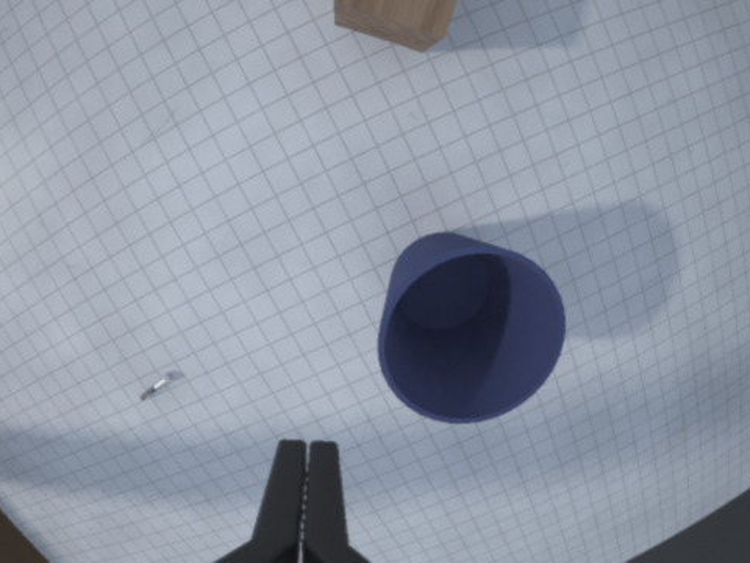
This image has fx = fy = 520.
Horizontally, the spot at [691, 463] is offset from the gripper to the right.
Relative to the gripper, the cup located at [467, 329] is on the right.
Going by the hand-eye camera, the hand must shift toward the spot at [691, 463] down.
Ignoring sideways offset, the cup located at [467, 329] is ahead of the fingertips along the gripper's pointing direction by 0.178 m.
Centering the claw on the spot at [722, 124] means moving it 0.252 m right and 0.080 m up.
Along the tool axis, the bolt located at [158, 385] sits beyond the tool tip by 0.183 m.
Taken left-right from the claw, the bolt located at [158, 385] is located 0.109 m left.
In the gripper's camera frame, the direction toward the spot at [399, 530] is down.
